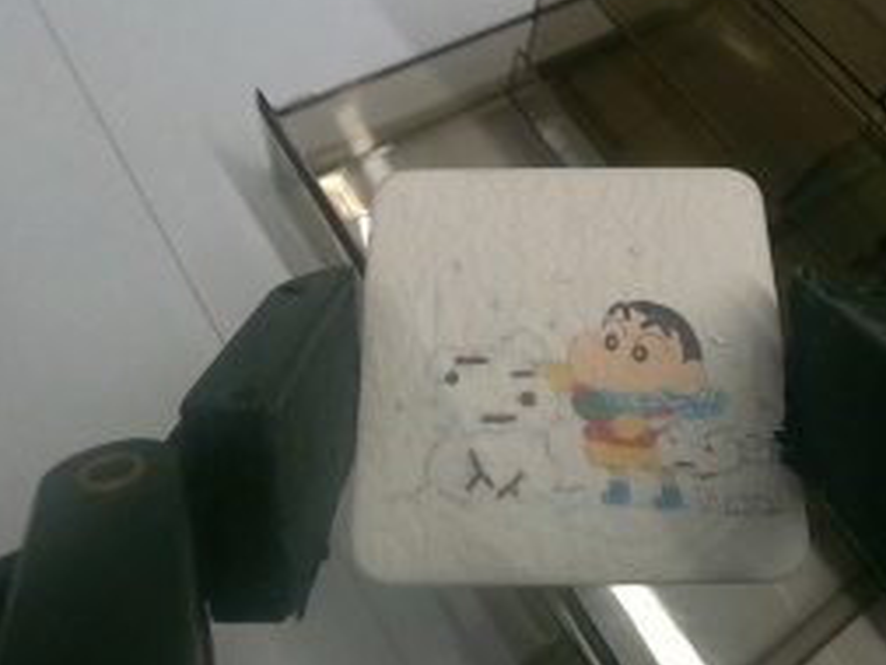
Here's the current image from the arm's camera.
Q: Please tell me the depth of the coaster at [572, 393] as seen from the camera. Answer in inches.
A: 3.4
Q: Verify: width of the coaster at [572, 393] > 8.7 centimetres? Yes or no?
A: No.
